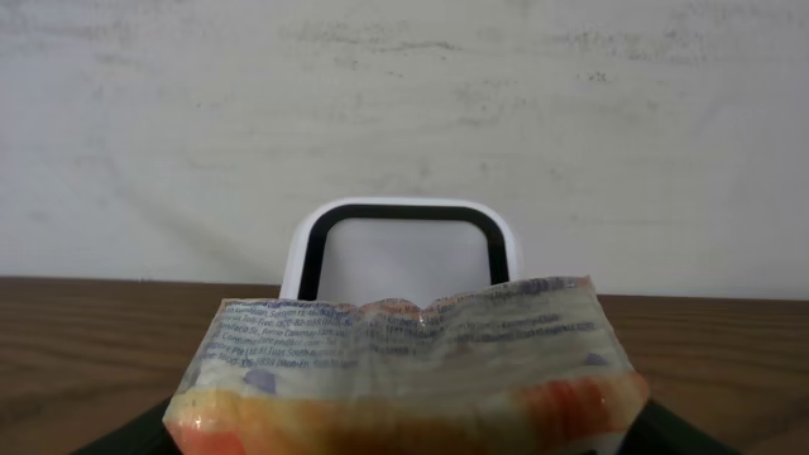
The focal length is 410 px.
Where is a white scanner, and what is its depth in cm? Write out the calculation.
Position in the image: (403, 247)
Edge pixels: (288, 251), (518, 251)
Apparent size = 518 - 288 = 230 px
True size ~ 8.3 cm
Depth = focal length * true size / apparent size = 410 * 8.3 / 230 = 14.8 cm
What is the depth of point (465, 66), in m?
0.172
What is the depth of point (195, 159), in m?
0.201
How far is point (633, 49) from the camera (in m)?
0.167
